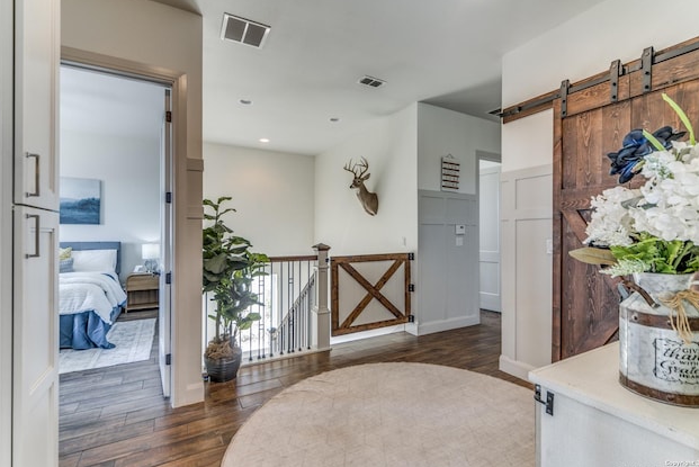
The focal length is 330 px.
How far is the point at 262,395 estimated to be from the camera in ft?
8.61

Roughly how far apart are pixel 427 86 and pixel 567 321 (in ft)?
8.92

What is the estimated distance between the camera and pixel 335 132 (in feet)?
17.7

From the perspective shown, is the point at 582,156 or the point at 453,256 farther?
the point at 453,256

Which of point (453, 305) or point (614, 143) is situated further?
point (453, 305)

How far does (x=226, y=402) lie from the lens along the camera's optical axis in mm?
2522

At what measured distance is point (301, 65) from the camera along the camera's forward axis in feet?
10.7

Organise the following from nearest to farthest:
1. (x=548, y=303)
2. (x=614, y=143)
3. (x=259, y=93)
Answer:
(x=614, y=143)
(x=548, y=303)
(x=259, y=93)

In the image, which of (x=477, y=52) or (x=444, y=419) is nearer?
(x=444, y=419)

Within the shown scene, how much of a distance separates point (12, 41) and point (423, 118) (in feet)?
12.7

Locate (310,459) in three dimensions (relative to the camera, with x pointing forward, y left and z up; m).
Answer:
(1.86, 0.22, -1.27)

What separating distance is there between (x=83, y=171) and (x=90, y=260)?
1526 mm

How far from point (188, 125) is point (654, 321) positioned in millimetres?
2755

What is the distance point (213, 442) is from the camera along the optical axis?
6.67 feet

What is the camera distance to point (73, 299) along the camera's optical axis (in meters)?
3.64

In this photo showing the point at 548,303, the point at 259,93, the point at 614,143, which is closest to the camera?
the point at 614,143

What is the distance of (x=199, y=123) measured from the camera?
2530 millimetres

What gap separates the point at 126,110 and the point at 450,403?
5245mm

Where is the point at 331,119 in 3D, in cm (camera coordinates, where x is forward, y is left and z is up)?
(481, 26, 165)

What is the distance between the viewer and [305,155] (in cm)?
701

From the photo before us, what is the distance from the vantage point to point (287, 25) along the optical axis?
8.58 feet

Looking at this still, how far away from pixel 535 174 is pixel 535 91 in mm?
706

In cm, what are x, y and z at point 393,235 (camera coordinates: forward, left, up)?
(461, -62, -3)
